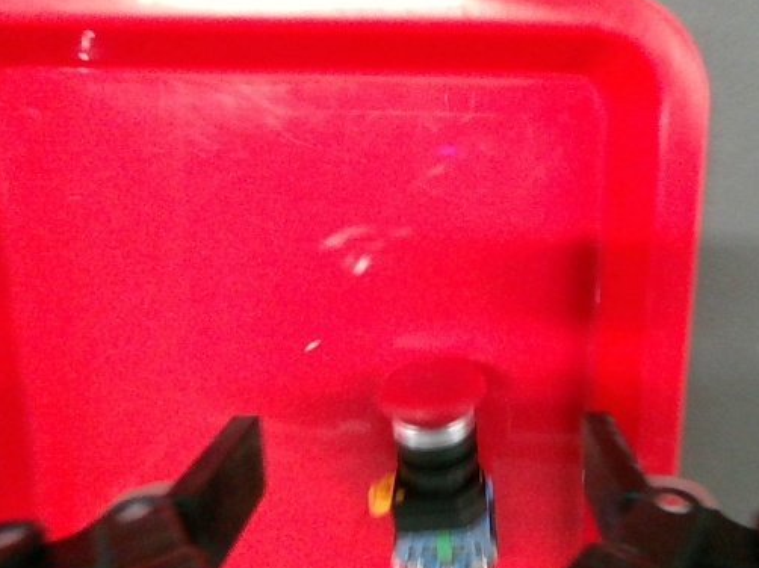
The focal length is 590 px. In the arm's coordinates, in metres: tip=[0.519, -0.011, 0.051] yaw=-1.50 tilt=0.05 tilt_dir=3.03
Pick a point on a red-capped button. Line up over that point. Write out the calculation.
Red-capped button: at (434, 470)
Going straight down, the gripper lands at: (433, 395)
Offset right in the picture ≈ 0.000 m
Offset up in the picture ≈ -0.023 m
Picture right, in the arm's axes = (cos(yaw), sin(yaw)) = (cos(-1.50), sin(-1.50)) = (0.071, -0.997)
Picture up, in the arm's axes = (-sin(yaw), cos(yaw)) = (0.997, 0.071)
Move = offset right × picture right + offset up × picture up = 0.000 × (0.071, -0.997) + (-0.023) × (0.997, 0.071) = (-0.023, -0.002) m
Target = tip + move = (0.519, -0.011) + (-0.023, -0.002) = (0.496, -0.013) m
Length of the move = √((-0.023)² + (-0.002)²) = 0.023 m
Lined up before moving (within 0.02 m)? 0.023 ≥ 0.02, so no
